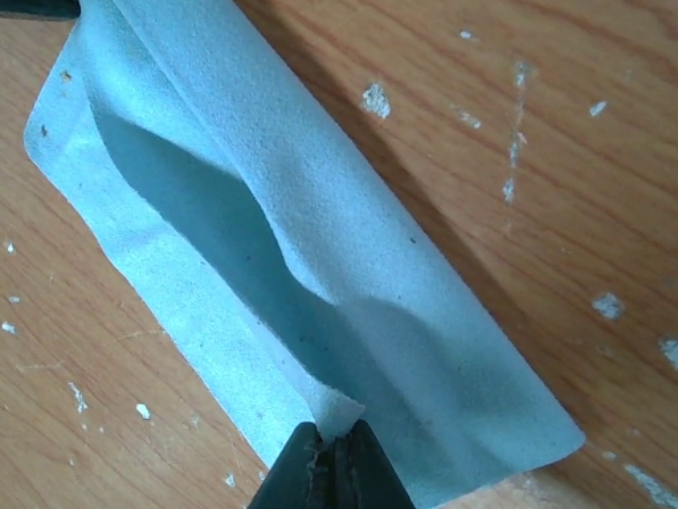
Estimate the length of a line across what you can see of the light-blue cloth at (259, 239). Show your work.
True size ≈ 12.6 cm
Edges: (82, 16), (461, 494)
Apparent size = √((461 − 82)² + (494 − 16)²) = 610 px
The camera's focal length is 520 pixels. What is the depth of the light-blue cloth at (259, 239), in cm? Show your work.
Depth = focal length × true size / apparent size = 520 × 12.6 / 610 = 10.7 cm
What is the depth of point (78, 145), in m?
0.13
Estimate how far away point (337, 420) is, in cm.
9.0
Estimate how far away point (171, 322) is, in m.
0.13
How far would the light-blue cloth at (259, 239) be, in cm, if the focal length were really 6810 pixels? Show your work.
Depth = focal length × true size / apparent size = 6810 × 12.6 / 610 = 140.7 cm
